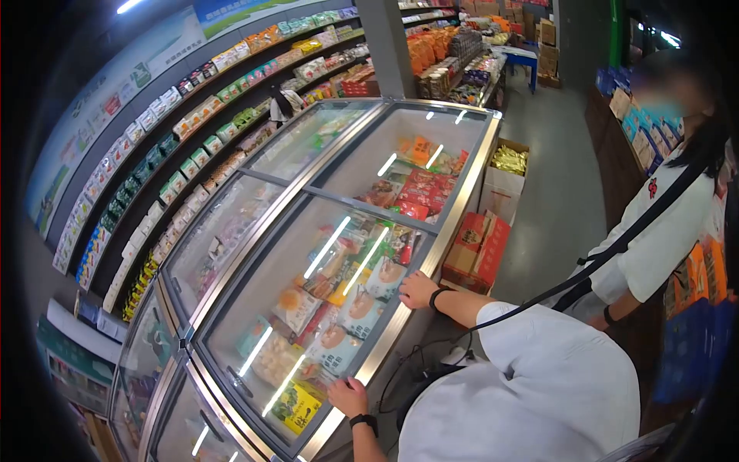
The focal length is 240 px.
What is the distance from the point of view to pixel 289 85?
293.3 centimetres

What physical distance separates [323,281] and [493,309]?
0.963 metres

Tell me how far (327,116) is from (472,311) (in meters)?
3.547

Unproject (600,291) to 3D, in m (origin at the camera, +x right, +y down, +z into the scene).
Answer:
(0.705, 0.180, 0.503)

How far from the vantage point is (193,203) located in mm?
2457

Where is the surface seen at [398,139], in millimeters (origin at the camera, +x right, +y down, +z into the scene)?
(110, -664, 1538)

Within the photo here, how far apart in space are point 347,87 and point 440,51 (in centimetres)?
94.9

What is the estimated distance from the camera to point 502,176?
107.8 centimetres

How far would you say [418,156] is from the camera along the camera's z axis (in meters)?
1.502

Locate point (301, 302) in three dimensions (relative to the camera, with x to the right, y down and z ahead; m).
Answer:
(-0.402, 0.331, 1.091)

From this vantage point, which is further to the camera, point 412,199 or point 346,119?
point 346,119

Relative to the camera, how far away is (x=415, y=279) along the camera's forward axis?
2.247ft

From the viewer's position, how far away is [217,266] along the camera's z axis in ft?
4.068

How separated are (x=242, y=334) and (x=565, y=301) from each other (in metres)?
1.509

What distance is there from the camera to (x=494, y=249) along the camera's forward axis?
0.841 m

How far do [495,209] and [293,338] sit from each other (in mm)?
1270

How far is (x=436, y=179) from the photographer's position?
57.82 inches

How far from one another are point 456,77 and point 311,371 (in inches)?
95.50

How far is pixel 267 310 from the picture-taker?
1093mm
